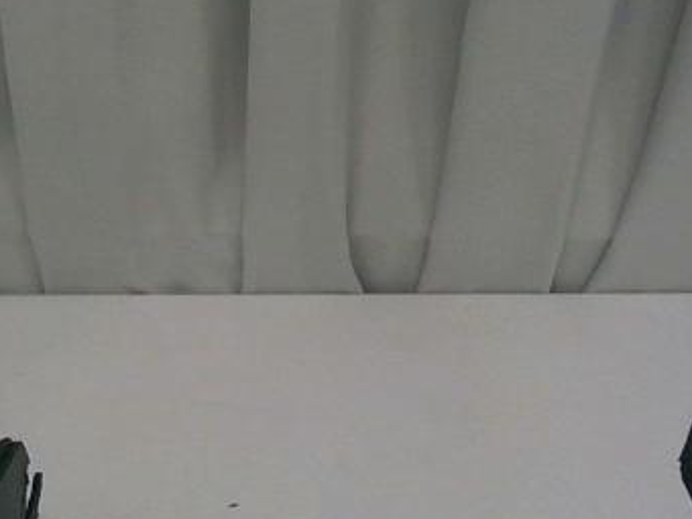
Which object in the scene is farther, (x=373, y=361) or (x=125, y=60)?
(x=373, y=361)

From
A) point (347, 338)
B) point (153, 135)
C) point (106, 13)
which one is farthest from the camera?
point (347, 338)

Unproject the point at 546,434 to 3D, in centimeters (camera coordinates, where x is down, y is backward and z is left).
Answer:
(10.2, -48.7, -11.6)

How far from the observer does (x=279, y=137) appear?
0.491 metres

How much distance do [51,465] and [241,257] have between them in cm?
19.5

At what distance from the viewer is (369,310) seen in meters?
0.583

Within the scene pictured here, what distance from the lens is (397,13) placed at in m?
0.468

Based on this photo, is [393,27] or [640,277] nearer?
[393,27]

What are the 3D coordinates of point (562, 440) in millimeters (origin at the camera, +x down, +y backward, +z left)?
(105, -483, -124)

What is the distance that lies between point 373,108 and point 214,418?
0.210 m

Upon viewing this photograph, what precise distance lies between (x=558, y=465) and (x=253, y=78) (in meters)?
0.278

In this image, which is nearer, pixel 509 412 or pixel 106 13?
pixel 106 13

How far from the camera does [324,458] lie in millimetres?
458

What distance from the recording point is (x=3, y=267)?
553 mm

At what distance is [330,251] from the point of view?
0.559 meters

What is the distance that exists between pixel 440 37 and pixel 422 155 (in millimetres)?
77

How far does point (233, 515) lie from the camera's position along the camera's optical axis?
1.367 ft

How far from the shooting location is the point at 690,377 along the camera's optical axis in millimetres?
541

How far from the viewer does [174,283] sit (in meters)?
0.576

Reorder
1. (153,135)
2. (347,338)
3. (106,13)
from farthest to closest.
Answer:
1. (347,338)
2. (153,135)
3. (106,13)

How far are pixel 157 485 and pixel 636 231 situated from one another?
1.176 feet

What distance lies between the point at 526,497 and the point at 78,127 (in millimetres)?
330

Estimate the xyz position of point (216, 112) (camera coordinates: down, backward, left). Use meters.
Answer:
(-0.090, -0.490, 0.079)
